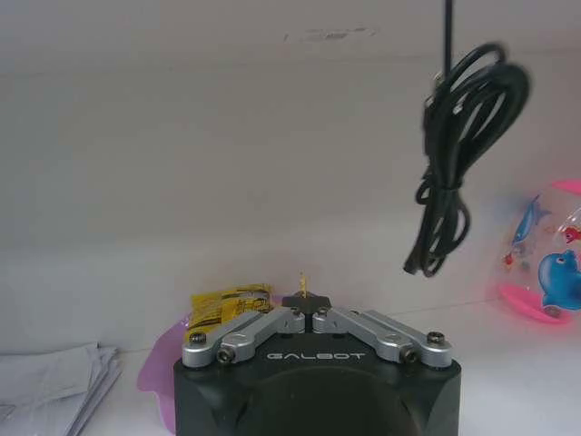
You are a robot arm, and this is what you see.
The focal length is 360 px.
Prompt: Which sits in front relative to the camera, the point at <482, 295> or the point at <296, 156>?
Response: point at <296, 156>

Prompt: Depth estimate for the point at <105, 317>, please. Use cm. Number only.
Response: 46.6

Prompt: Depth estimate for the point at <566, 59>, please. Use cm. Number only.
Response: 45.0

